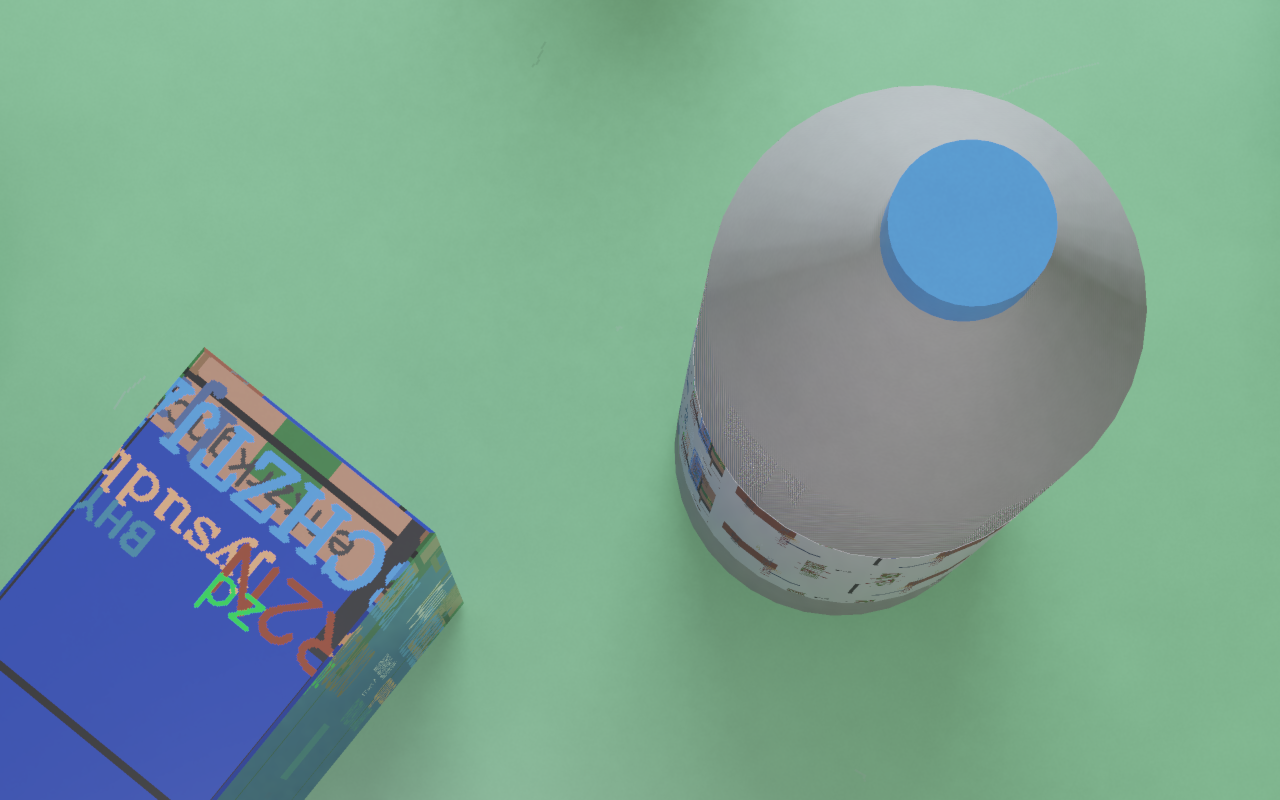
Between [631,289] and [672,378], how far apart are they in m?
0.027

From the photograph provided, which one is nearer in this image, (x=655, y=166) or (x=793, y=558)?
(x=793, y=558)

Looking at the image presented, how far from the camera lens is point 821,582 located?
80.8 cm

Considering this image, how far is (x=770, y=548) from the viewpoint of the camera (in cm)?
78.6

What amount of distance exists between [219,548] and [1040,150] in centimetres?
19.5

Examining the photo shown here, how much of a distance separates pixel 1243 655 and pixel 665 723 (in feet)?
0.509

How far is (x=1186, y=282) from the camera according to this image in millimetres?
904

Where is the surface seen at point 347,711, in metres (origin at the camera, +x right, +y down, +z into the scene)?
(-0.071, 0.076, 0.816)

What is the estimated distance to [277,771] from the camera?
77.0 centimetres

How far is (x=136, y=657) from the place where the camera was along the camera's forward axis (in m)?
0.706

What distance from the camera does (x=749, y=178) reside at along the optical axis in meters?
0.667

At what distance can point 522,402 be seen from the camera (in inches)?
35.30

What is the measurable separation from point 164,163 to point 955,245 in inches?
14.49

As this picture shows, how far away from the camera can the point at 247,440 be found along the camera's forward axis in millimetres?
714

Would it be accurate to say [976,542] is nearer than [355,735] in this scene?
Yes

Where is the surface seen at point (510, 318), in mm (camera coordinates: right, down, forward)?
(-35, -22, 900)

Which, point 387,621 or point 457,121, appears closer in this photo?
point 387,621

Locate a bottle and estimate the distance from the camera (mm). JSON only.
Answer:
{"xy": [901, 345], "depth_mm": 618}
